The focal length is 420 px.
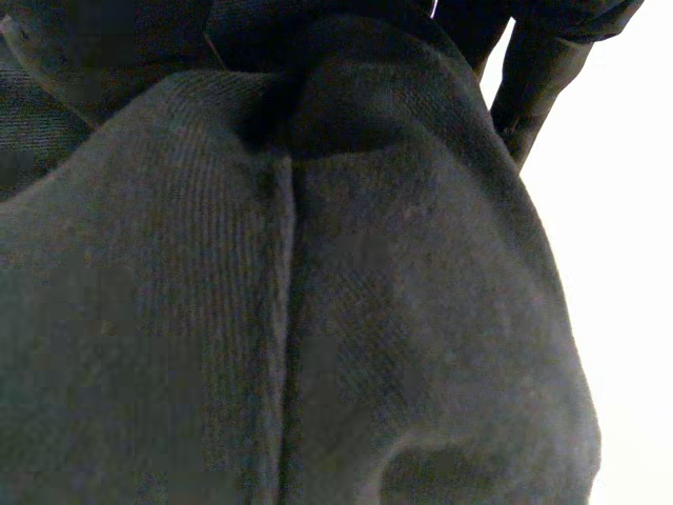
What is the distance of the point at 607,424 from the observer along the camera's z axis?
1.495 feet

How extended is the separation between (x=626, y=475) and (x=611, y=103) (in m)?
0.432

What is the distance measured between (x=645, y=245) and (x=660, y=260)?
25 millimetres

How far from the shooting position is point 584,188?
0.524 meters

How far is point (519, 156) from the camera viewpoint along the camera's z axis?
0.122 meters

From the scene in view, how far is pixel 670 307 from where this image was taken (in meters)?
0.487

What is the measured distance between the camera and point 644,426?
0.454m

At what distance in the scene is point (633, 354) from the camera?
474 mm

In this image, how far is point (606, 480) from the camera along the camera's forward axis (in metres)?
0.441

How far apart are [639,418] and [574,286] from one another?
0.156 m

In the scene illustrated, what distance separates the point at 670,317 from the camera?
1.589 feet

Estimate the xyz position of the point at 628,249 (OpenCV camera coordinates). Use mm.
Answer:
(364, 1, 506)

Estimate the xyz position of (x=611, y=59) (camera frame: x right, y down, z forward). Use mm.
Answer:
(340, -231, 500)

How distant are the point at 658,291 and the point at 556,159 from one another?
201 mm

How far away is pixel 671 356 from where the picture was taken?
47.3cm

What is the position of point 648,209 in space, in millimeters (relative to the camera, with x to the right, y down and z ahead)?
(392, -49, 510)
